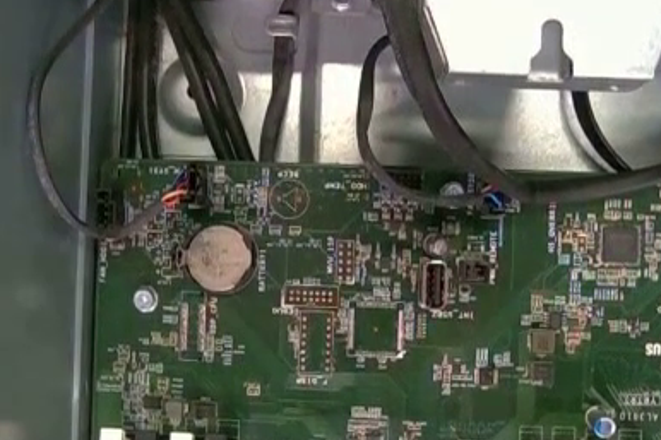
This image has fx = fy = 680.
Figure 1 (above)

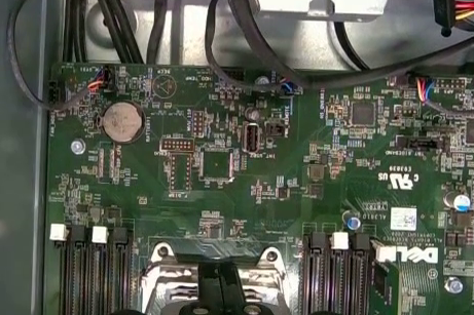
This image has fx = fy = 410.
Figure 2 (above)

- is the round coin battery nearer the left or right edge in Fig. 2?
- Left.
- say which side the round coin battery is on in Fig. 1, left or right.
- Left.
